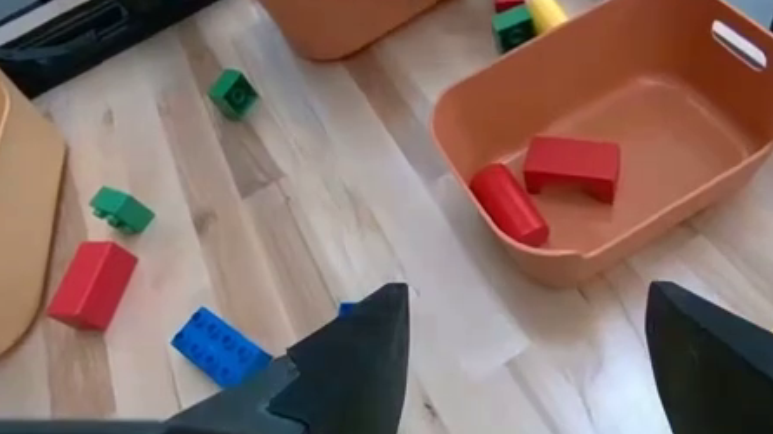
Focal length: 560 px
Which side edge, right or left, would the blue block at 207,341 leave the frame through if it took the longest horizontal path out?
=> Right.
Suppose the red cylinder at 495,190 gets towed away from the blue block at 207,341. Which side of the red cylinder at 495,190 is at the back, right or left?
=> Left.
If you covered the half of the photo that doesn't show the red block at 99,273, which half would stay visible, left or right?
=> Left.
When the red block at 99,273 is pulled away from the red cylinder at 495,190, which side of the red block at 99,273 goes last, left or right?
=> Right.
